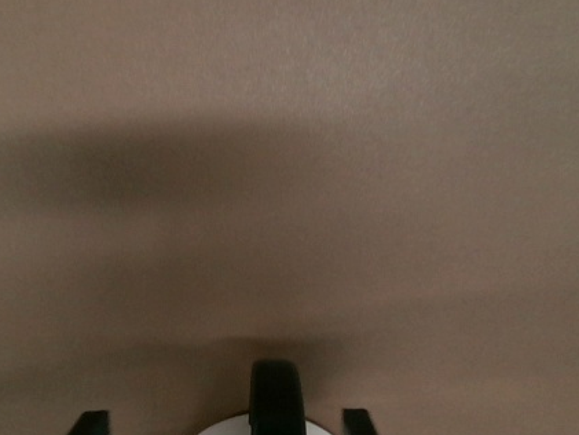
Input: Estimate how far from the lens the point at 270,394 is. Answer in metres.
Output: 0.164 m
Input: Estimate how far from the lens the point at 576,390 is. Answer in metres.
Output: 0.223 m
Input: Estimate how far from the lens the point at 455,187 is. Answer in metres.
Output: 0.204 m
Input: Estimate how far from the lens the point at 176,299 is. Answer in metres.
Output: 0.205 m
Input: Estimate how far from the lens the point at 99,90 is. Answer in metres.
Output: 0.189 m
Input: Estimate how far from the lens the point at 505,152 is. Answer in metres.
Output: 0.203 m
